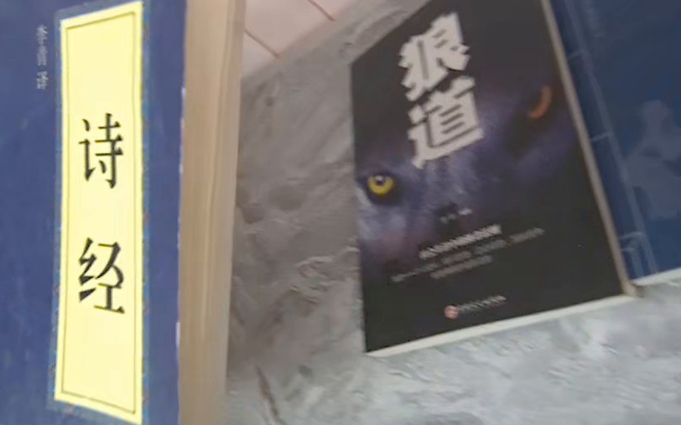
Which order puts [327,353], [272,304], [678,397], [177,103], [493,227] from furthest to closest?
1. [272,304]
2. [327,353]
3. [493,227]
4. [678,397]
5. [177,103]

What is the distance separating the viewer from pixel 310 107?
49.0cm

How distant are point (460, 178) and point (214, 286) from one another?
0.758ft

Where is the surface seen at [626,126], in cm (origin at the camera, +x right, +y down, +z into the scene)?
(13.1, -3.8, 28.3)

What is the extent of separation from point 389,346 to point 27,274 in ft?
0.764

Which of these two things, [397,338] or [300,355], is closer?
[397,338]

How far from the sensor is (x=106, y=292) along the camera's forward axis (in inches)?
5.26

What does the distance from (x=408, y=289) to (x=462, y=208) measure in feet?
0.178

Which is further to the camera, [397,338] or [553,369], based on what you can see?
[397,338]

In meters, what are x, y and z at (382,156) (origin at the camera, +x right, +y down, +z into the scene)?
(0.026, -0.036, 0.391)

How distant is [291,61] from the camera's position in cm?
54.1

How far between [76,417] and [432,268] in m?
0.231

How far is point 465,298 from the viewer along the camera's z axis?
12.29 inches

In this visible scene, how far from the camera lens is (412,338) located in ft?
1.075

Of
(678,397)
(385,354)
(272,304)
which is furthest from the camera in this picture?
(272,304)

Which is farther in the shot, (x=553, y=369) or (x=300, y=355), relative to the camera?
(x=300, y=355)

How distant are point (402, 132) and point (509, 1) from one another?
0.318ft

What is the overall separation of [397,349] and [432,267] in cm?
5.1

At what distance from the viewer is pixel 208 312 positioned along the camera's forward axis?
132mm

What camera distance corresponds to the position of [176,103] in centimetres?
12.5

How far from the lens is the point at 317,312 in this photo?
1.342 ft

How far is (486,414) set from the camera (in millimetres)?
301

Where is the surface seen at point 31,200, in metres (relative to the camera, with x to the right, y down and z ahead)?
(-0.084, -0.003, 0.143)
